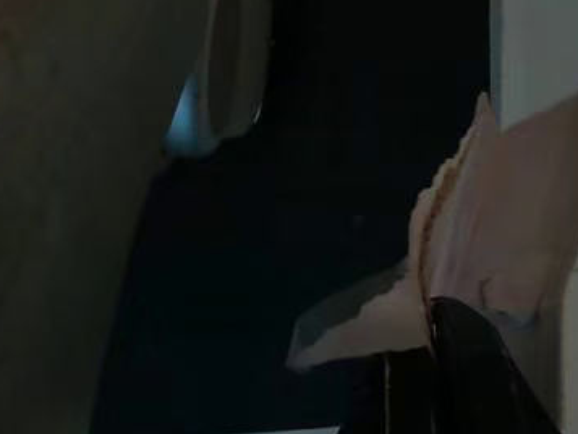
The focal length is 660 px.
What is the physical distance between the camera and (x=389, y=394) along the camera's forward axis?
0.254ft

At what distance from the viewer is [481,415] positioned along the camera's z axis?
7.0 cm

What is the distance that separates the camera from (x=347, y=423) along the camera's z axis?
78 millimetres

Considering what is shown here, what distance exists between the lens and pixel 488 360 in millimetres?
77

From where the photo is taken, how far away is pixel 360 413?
7.9 centimetres

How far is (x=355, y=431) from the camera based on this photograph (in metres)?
0.075

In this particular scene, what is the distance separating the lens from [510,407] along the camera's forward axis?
0.071m

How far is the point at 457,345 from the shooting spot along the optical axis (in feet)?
0.260

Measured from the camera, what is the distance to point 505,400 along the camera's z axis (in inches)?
2.82
